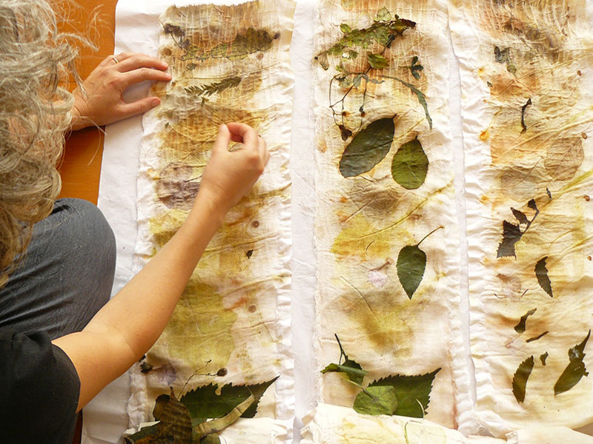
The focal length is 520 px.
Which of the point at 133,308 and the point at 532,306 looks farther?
the point at 532,306

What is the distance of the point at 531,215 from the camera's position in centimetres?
72

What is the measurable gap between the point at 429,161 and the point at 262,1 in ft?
1.16

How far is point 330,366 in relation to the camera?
667mm

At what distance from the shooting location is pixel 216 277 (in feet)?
2.30

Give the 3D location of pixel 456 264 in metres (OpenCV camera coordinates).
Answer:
(0.22, 0.06, 0.70)

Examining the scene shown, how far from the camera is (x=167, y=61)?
2.60ft

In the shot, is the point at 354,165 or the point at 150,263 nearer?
the point at 150,263

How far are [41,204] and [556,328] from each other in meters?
0.62

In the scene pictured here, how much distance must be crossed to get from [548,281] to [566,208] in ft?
0.35

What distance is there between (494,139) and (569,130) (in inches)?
4.2

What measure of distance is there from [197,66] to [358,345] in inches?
18.6

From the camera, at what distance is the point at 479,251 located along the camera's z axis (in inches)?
28.0

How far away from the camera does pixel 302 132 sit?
0.76 meters

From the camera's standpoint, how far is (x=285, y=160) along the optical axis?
0.74 m

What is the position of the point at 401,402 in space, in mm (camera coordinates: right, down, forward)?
(131, 227, 655)

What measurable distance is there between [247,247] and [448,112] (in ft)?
1.15

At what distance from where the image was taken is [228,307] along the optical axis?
69 cm

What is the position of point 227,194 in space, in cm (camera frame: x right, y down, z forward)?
(-8, -3, 63)

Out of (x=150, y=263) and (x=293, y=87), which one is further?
(x=293, y=87)

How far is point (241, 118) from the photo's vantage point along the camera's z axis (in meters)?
0.76
